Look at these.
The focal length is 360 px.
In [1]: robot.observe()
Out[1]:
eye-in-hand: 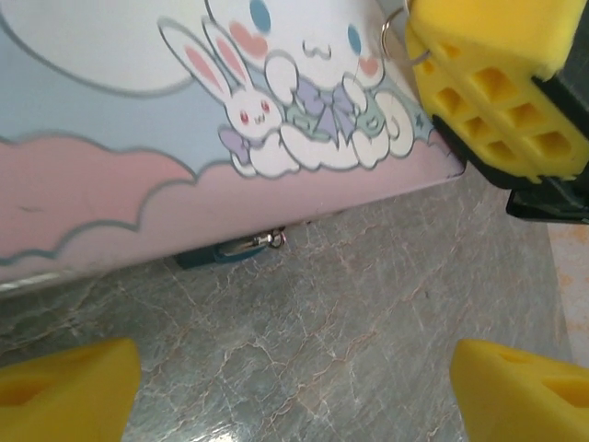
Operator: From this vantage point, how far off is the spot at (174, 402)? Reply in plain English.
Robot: The spot at (174, 402) appears at a camera distance of 0.128 m.
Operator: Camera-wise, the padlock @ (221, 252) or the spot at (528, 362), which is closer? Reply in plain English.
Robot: Comparing how far the padlock @ (221, 252) and the spot at (528, 362) are from the camera, the nearer is the spot at (528, 362).
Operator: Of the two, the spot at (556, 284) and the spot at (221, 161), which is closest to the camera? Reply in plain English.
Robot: Of the two, the spot at (556, 284) and the spot at (221, 161), the one nearest the camera is the spot at (221, 161).
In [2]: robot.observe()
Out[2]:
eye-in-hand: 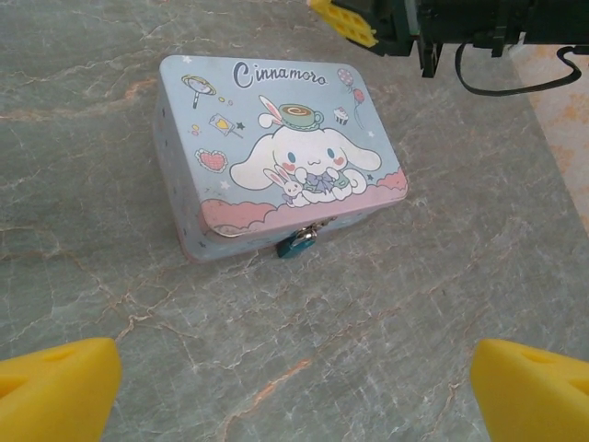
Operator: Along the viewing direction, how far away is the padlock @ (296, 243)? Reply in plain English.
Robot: Relative to the camera, the padlock @ (296, 243) sits at a depth of 0.278 m.
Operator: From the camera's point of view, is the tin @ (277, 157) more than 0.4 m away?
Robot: no
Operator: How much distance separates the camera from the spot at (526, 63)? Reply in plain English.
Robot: The estimated depth of the spot at (526, 63) from the camera is 0.723 m.
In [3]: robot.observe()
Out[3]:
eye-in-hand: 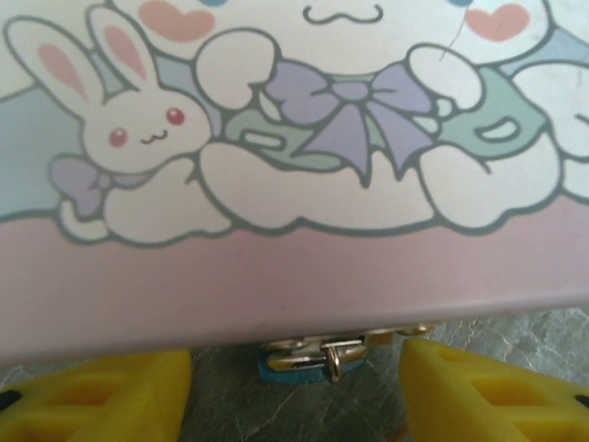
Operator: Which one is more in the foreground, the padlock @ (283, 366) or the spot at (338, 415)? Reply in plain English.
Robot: Between the padlock @ (283, 366) and the spot at (338, 415), the one closer to the camera is the padlock @ (283, 366).
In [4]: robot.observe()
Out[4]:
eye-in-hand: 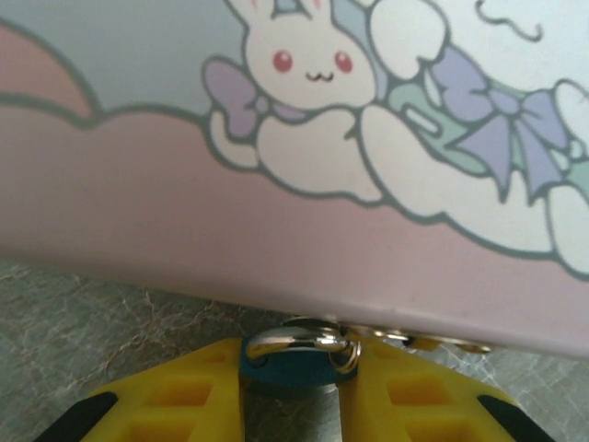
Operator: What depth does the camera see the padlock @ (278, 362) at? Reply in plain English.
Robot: The range from the camera to the padlock @ (278, 362) is 0.077 m.
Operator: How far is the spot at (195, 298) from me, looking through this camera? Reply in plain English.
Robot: In camera coordinates, the spot at (195, 298) has a depth of 0.099 m.
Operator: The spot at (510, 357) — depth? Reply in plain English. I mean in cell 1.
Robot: Seen from the camera, the spot at (510, 357) lies at a depth of 0.079 m.
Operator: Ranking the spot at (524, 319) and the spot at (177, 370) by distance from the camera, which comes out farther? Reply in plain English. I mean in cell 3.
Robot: Comparing the spot at (524, 319) with the spot at (177, 370), the object at greater depth is the spot at (524, 319).
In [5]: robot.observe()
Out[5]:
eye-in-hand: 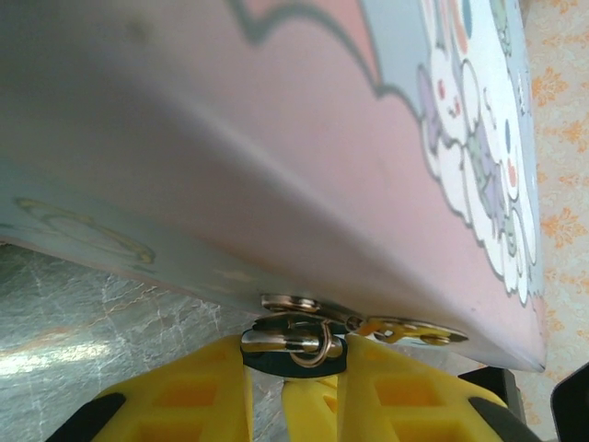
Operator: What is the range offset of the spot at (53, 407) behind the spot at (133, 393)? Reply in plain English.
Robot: The spot at (53, 407) is more remote from the camera than the spot at (133, 393) by 0.050 m.
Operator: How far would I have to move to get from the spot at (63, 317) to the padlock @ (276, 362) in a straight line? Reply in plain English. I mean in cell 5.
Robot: The distance separating the spot at (63, 317) and the padlock @ (276, 362) is roughly 0.075 m.
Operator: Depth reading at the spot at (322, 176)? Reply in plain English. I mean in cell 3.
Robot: Looking through the camera, the spot at (322, 176) is about 0.046 m away.
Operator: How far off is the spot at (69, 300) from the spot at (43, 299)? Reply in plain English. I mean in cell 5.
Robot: The actual distance between the spot at (43, 299) and the spot at (69, 300) is close to 0.007 m.
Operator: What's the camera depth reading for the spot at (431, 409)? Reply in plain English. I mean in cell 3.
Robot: The spot at (431, 409) is at a depth of 0.075 m.
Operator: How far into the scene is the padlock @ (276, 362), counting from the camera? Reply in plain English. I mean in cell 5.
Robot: In camera coordinates, the padlock @ (276, 362) has a depth of 0.079 m.
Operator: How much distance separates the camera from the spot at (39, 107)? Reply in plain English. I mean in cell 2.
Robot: The distance between the lens and the spot at (39, 107) is 0.259 m.
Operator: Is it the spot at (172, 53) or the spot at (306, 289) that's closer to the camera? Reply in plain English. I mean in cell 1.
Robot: In the depth comparison of the spot at (172, 53) and the spot at (306, 289), the closer one is the spot at (172, 53).
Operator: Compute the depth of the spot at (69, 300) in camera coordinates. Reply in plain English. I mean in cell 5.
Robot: The spot at (69, 300) is at a depth of 0.112 m.
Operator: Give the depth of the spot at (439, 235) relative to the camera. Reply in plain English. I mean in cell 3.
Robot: From the lens, the spot at (439, 235) is about 0.044 m away.
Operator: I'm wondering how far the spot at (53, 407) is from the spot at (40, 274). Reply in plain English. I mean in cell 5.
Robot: The segment joining the spot at (40, 274) and the spot at (53, 407) has a length of 0.045 m.
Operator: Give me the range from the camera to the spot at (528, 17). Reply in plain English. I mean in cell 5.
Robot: The camera is separated from the spot at (528, 17) by 0.586 m.
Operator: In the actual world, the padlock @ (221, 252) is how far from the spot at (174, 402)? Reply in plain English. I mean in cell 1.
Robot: As the crow flies, the padlock @ (221, 252) to the spot at (174, 402) is 0.059 m.
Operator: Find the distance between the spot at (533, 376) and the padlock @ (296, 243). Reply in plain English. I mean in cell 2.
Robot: The segment joining the spot at (533, 376) and the padlock @ (296, 243) has a length of 0.211 m.
